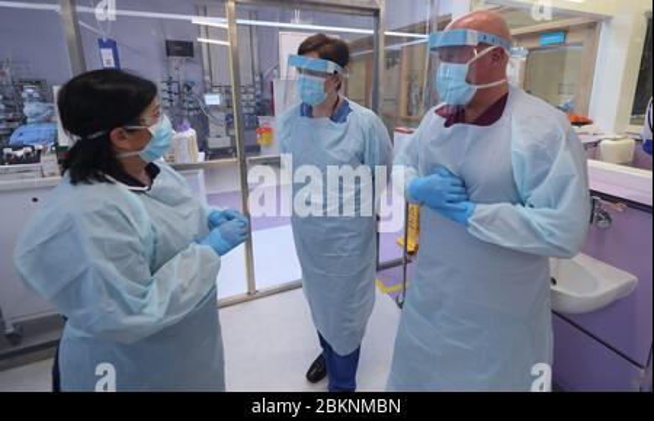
- How far does the blue surgical mask near [459, 82] extend at its longest in metres?
- I'd put the blue surgical mask near [459, 82] at 0.19 m.
- In this image, is the blue latex glove near [438, 189] narrower than 0.08 m?
- No.
- The woman with dark hair near [330, 234], length end to end in metres?
- Somewhere around 1.53 m.
- Who's farther from the camera here, the clear face shield near [462, 63] or the woman with dark hair near [330, 234]?
- The woman with dark hair lies farther out.
